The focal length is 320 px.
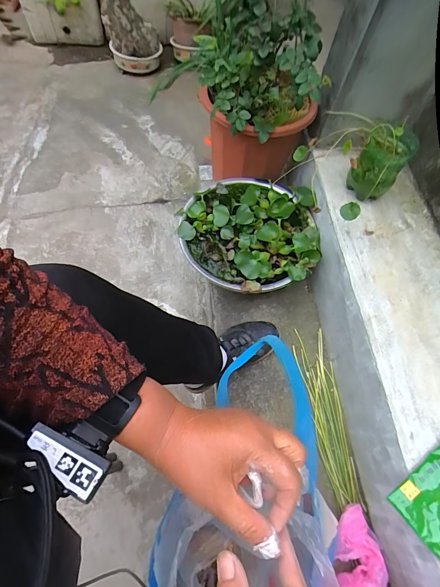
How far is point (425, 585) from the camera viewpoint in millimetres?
502

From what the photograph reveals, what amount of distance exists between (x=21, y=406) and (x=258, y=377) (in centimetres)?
55.4

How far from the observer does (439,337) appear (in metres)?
0.624

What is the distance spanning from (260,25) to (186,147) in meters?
0.746

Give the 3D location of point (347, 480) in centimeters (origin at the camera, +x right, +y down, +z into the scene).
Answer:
(26.1, 38.2, 65.4)

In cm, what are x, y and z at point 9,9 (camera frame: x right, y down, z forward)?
(-110.9, -149.7, 168.4)

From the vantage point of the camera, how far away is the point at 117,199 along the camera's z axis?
1.198 m

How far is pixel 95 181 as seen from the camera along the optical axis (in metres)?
1.230

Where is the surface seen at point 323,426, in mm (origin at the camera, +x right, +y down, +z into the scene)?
(225, 288, 692)

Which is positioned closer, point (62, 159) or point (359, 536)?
point (359, 536)

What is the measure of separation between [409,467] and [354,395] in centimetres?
15.9

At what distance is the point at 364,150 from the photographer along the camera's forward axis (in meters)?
0.684

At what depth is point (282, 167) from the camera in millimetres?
910

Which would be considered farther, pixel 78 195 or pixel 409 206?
pixel 78 195

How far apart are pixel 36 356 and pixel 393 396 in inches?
22.61

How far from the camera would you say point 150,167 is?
1.272 meters

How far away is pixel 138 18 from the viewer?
1334 mm

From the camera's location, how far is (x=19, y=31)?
63.66 inches

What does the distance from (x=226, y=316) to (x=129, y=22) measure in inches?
55.93

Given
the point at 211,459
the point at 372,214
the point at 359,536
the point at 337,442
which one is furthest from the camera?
the point at 372,214

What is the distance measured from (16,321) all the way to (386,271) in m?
0.680

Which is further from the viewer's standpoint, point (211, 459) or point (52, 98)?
point (52, 98)

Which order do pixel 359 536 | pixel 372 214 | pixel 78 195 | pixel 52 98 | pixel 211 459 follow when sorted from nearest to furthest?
pixel 211 459, pixel 359 536, pixel 372 214, pixel 78 195, pixel 52 98
